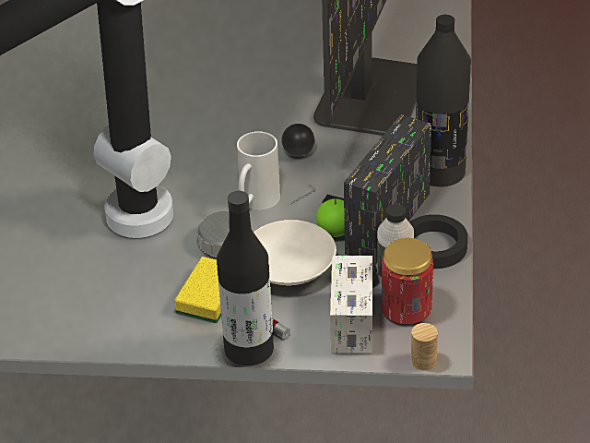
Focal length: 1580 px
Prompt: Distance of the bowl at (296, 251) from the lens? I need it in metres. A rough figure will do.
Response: 2.6 metres

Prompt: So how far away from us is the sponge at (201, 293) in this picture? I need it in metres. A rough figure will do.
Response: 2.5 metres

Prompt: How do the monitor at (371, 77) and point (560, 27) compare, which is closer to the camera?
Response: the monitor at (371, 77)

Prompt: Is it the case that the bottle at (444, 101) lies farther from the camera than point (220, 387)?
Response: no

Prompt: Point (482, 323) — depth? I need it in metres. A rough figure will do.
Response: 3.8 metres

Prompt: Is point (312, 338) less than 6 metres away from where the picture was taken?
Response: yes

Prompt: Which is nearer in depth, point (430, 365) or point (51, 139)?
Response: point (430, 365)

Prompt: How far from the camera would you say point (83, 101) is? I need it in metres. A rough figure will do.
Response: 2.9 metres

